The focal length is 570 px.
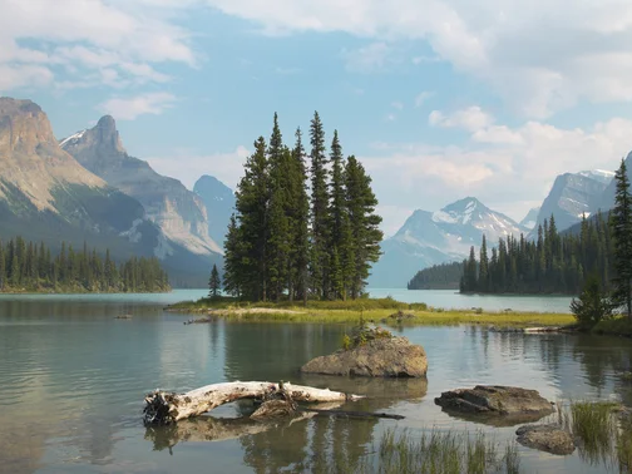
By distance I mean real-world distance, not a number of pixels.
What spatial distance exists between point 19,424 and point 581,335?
52.8 m

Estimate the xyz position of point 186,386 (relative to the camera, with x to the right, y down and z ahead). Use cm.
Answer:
(-625, 722, 2707)

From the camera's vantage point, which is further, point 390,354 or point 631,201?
point 631,201

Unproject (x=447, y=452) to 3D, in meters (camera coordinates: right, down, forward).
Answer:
(3.60, 5.92, 15.76)

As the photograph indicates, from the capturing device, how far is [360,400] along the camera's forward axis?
2423 cm

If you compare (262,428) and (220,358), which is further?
(220,358)

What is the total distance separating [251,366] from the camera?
33402 mm

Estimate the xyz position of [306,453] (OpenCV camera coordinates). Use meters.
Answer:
(-0.28, 6.24, 16.34)

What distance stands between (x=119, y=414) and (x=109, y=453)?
534 cm

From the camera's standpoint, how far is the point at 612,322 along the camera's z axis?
58527 mm

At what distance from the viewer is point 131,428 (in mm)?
19474

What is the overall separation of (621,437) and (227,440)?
39.5 feet

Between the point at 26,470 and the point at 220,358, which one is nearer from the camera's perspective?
the point at 26,470

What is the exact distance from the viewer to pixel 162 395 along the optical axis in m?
19.6

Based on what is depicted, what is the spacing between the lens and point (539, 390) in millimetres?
27129

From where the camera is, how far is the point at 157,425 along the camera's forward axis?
19650mm

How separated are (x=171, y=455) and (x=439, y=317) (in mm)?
59586

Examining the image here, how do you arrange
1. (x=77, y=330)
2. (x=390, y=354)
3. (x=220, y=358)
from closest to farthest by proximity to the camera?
(x=390, y=354), (x=220, y=358), (x=77, y=330)

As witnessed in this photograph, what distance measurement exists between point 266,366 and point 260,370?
1.47 m

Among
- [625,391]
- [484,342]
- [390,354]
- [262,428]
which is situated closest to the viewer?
[262,428]

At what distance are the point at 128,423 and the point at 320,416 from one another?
6966 mm

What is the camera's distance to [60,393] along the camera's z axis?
25.4 m

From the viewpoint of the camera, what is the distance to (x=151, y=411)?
65.1ft
